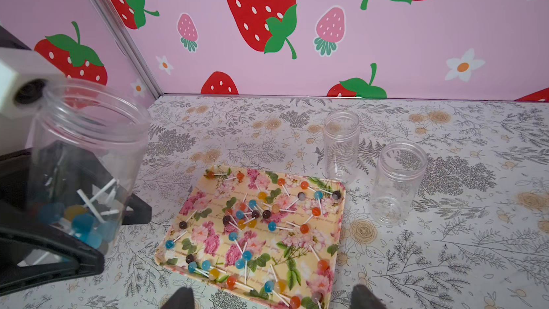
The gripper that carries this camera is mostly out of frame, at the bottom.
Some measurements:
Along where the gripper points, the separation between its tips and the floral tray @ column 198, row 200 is 0.322 m.
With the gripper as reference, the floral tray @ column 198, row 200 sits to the left.
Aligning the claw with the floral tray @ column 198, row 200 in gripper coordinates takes 0.153 m left and 0.159 m down.
